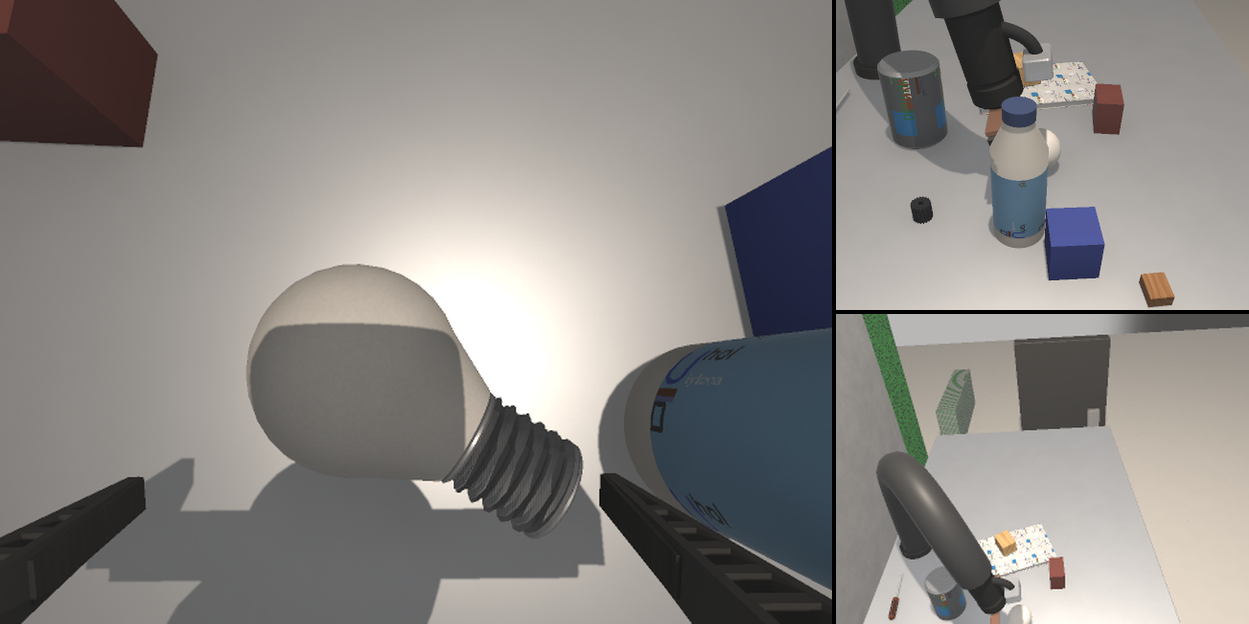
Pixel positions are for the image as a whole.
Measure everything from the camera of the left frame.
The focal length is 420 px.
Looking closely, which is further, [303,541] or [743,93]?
[743,93]

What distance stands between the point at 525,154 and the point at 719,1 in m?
0.096

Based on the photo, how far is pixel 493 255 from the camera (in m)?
0.139

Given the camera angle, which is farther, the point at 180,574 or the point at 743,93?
the point at 743,93

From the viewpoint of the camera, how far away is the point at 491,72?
0.491 ft

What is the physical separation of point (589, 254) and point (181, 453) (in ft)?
0.479

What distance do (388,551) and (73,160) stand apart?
6.61 inches

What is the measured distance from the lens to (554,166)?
0.144 meters

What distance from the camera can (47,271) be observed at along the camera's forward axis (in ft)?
0.454

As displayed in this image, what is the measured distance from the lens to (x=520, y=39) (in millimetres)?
152

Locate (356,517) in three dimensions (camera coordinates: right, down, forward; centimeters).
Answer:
(-1.8, 6.2, 12.7)

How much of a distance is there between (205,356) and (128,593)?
72 millimetres

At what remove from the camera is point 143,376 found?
0.133m

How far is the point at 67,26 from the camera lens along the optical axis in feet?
0.371

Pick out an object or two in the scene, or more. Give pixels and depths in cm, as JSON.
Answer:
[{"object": "bulb", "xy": [398, 398], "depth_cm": 8.4}, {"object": "block", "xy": [73, 73], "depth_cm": 11.5}]

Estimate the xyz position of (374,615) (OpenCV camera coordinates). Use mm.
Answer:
(-12, 89, 122)

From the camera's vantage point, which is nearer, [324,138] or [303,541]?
[303,541]

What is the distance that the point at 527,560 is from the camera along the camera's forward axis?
0.410ft
